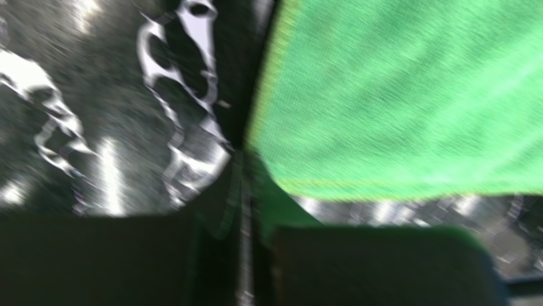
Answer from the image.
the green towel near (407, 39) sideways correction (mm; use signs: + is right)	57
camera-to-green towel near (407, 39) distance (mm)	127
